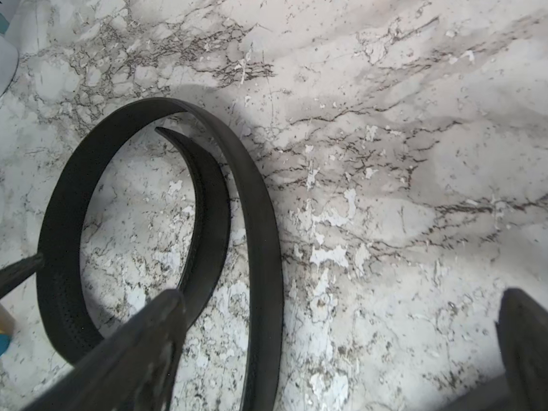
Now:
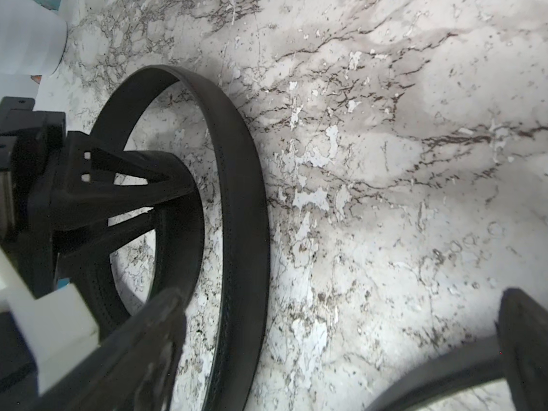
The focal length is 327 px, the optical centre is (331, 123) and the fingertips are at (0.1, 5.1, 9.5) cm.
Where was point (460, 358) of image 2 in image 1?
[476, 399]
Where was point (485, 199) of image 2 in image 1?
[489, 259]
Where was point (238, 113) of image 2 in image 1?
[251, 171]
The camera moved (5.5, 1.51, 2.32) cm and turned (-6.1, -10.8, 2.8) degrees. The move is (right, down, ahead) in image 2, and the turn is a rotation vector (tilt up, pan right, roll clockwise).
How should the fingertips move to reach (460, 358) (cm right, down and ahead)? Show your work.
Same point in image 1: (476, 399)
Lens distortion: small
With the camera's turn undone = (476, 399) rotated by (6.1, 10.8, -2.8) degrees = (555, 361)
Shift in x = 555 - 460 = 95 px
Pixels from centre = 555 - 331 = 224 px
Depth = (focal length × move right - pixels from centre × move ahead) / shift = (327 × 5.5 - 224 × 2.32) / 95 = (1798.5 - 519.68) / 95 = 1278.82 / 95 = 13.5 cm
Right of the camera ≈ 5.3 cm
Down from the camera ≈ 9.1 cm
Offset = (right, down, depth) - fingertips = (5.3, 9.1, 13.5) - (0.1, 5.1, 9.5) = (5.2, 4.0, 4.0) cm
Between the fingers? no
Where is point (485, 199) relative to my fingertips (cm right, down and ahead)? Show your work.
Same point in image 1: (489, 259)
Lens distortion: small
With the camera's turn undone = (489, 259) rotated by (6.1, 10.8, -2.8) degrees = (572, 223)
Shift in x = 572 - 485 = 87 px
Pixels from centre = 572 - 331 = 241 px
Depth = (focal length × move right - pixels from centre × move ahead) / shift = (327 × 5.5 - 241 × 2.32) / 87 = (1798.5 - 559.12) / 87 = 1239.38 / 87 = 14.2 cm
Right of the camera ≈ 6.7 cm
Down from the camera ≈ 3.1 cm
Offset = (right, down, depth) - fingertips = (6.7, 3.1, 14.2) - (0.1, 5.1, 9.5) = (6.6, -2.0, 4.7) cm
Between the fingers? no
